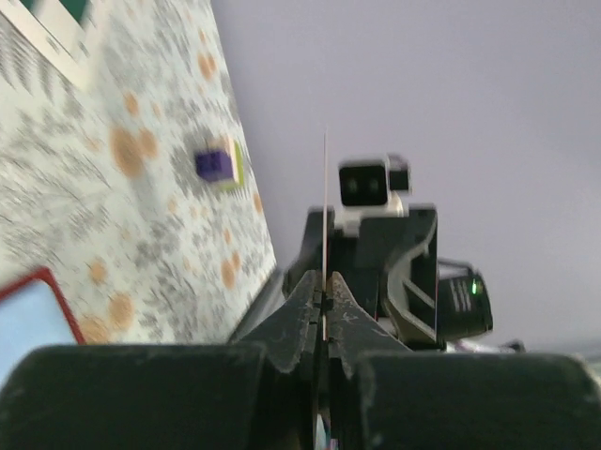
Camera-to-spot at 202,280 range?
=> approx. 464 mm
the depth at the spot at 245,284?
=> approx. 590 mm
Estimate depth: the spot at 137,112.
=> approx. 402 mm
